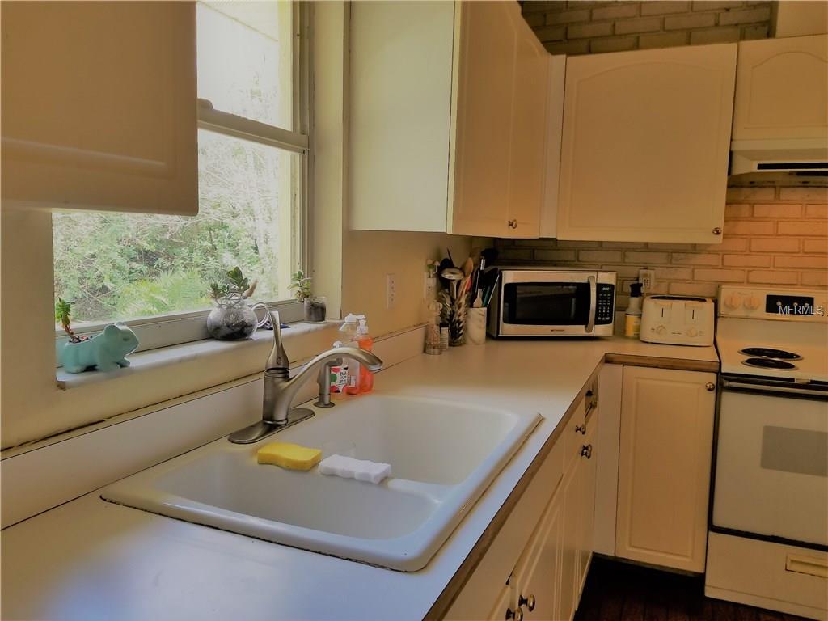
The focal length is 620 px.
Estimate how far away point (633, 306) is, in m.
2.843
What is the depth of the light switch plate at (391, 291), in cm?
209.5
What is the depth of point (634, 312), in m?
2.843
